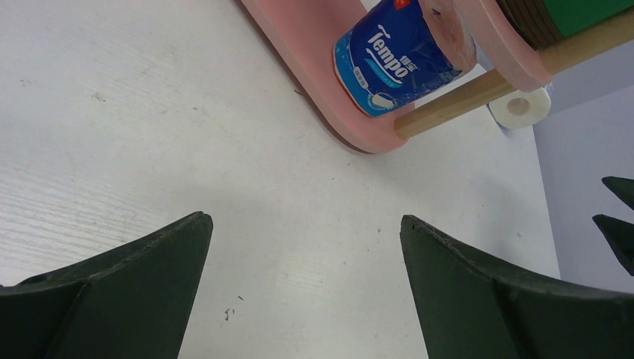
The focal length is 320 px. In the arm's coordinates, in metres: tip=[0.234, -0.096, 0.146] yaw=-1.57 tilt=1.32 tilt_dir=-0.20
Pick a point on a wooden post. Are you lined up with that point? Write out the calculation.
Wooden post: pixel (611, 33)
Going straight down, the gripper lands at: (200, 254)
Offset right in the picture ≈ 0.217 m
Offset up in the picture ≈ 0.164 m
Picture right, in the arm's axes = (cos(yaw), sin(yaw)) = (cos(-1.57), sin(-1.57)) = (0.001, -1.000)
Picture up, in the arm's axes = (-sin(yaw), cos(yaw)) = (1.000, 0.001)
Move = offset right · picture right + offset up · picture up = 0.217 · (0.001, -1.000) + 0.164 · (1.000, 0.001) = (0.164, -0.217) m
New position = tip + move = (0.234, -0.096) + (0.164, -0.217) = (0.398, -0.313) m
Distance to move = √(0.164² + (-0.217)²) = 0.272 m
Lined up (within 0.02 m)? 0.272 ≥ 0.02, so no
